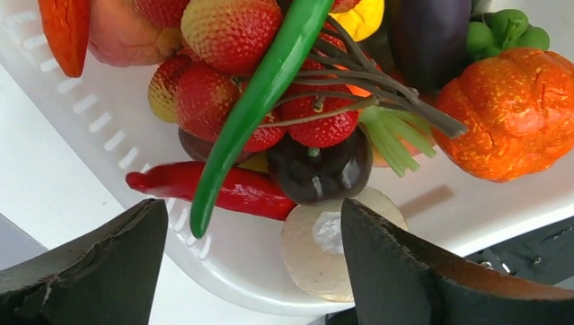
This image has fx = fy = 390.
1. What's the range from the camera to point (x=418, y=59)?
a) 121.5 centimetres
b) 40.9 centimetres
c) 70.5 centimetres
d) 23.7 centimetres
d) 23.7 centimetres
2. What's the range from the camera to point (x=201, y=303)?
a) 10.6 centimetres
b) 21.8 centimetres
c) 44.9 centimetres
c) 44.9 centimetres
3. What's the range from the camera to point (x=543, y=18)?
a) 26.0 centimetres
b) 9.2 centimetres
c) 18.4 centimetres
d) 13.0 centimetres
a) 26.0 centimetres
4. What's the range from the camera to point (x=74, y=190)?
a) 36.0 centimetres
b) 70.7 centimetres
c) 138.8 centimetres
a) 36.0 centimetres
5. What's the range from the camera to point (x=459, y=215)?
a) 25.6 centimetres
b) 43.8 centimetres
a) 25.6 centimetres
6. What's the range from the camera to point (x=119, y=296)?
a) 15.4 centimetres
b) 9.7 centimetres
b) 9.7 centimetres
